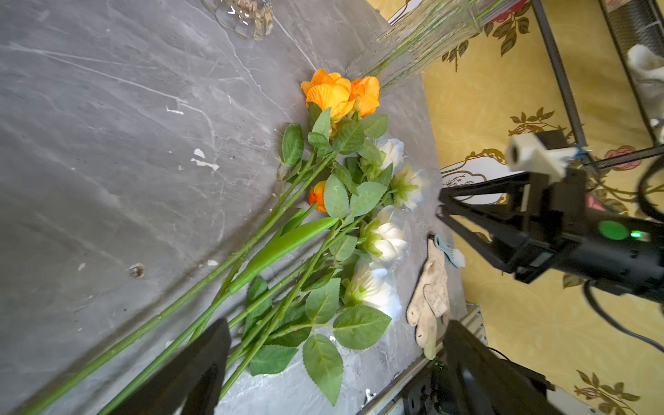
how far do my fingers have to go to hit the leaf located at [323, 362], each way
In millimeters, please. A rough figure will do. Answer in JSON. Count right and down and forward as positive. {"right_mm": -9, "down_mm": 129, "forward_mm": 64}
Tool tip moves 80 mm along its heading. Still short of the cream-white bloom located at [372, 286] afterwards? Answer in JSON. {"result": true}
How far does the hand have to reach forward to get level with the orange bud located at [316, 192], in millimeters? A rough figure will do. Answer in JSON. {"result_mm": 192}
Is the cream-white bloom located at [372, 286] found on the right side of the jaws from the camera's view? Answer in JSON. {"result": true}
For alignment with the orange bud located at [316, 192], would you move the gripper left or right? Answer in JSON. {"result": "left"}
